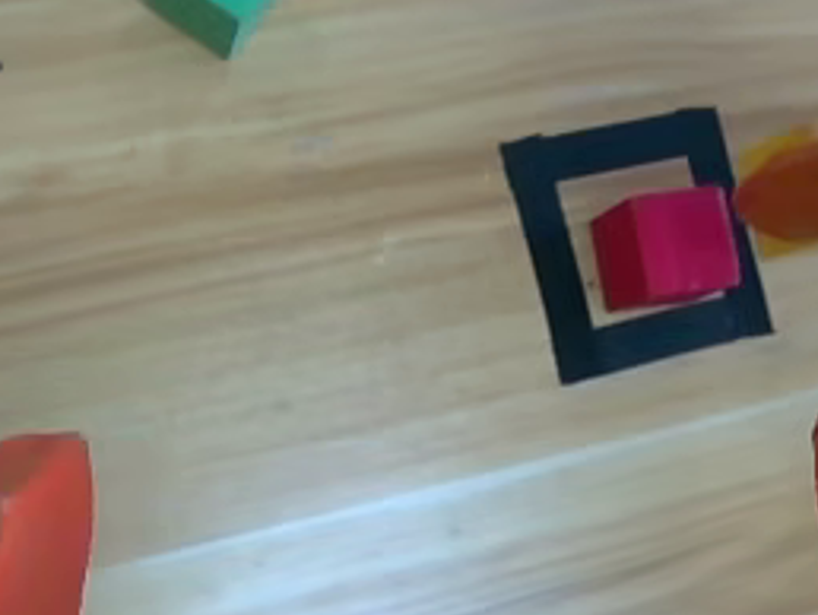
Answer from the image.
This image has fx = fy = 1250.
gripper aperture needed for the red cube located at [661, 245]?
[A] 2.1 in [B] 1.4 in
[A] 2.1 in
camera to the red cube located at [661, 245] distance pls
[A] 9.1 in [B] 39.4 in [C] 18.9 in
[C] 18.9 in
